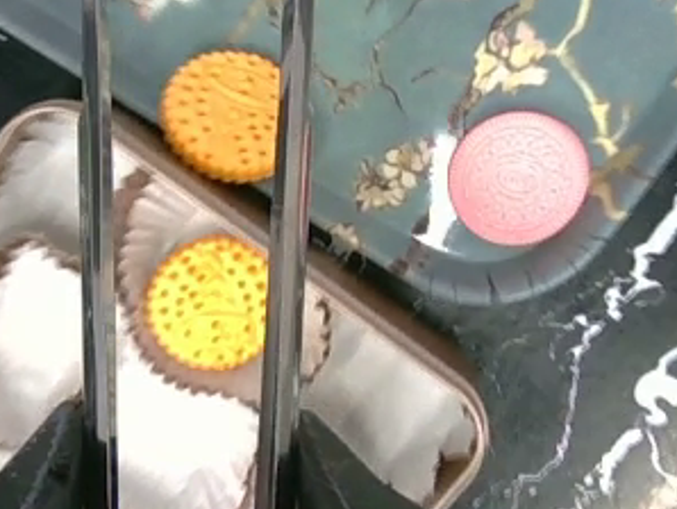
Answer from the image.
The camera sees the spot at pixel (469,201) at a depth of 31 centimetres.
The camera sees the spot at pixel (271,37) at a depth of 31 centimetres.
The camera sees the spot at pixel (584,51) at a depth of 31 centimetres.
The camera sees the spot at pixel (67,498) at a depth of 10 centimetres.
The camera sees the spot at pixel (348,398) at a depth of 33 centimetres.
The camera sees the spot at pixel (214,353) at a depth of 32 centimetres.
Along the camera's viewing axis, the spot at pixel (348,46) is 31 centimetres out.
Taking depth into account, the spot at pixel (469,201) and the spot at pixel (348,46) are 7 centimetres apart.
